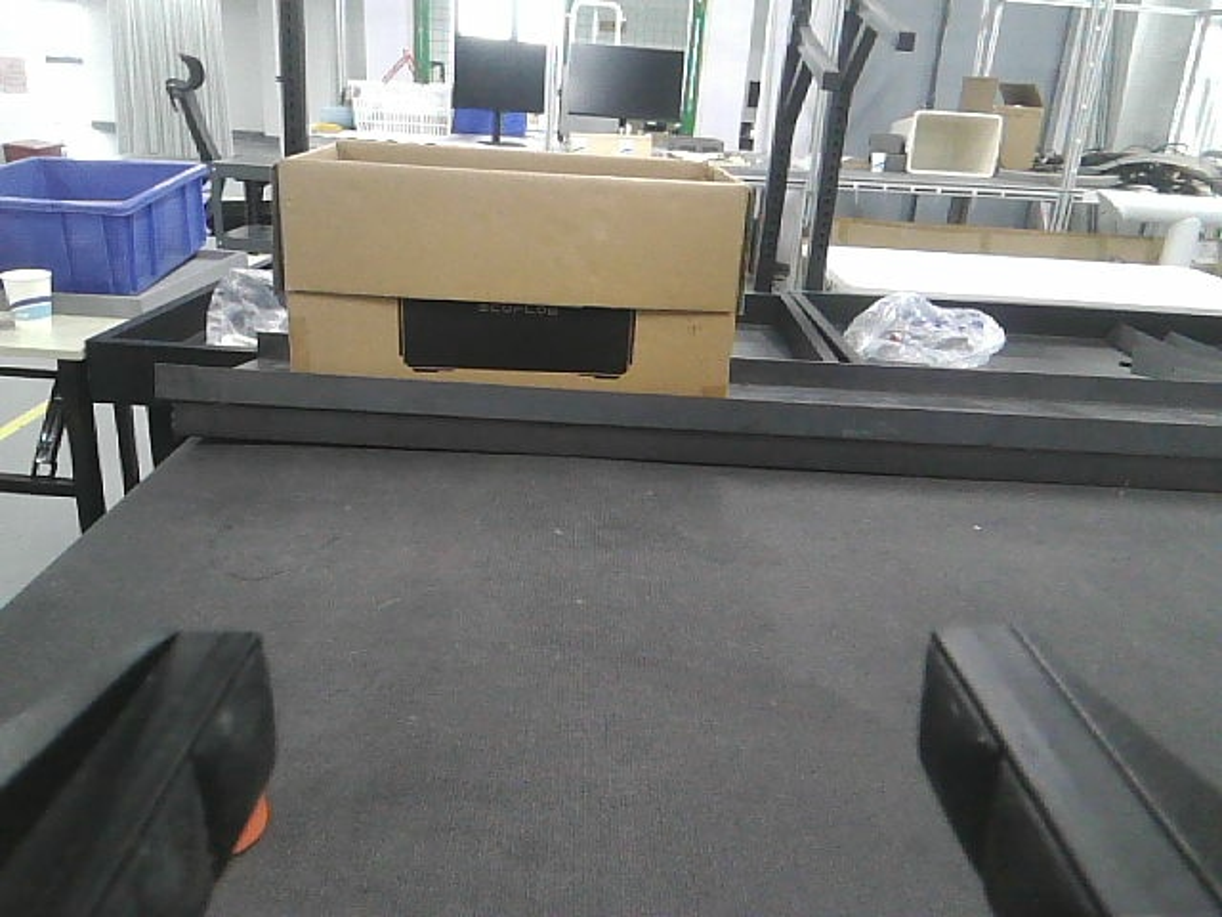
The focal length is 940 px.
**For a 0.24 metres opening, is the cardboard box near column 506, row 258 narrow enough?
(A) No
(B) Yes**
(A) No

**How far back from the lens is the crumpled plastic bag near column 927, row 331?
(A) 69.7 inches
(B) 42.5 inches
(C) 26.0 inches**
(A) 69.7 inches

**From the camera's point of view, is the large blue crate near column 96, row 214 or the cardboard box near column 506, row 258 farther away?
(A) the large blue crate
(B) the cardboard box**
(A) the large blue crate

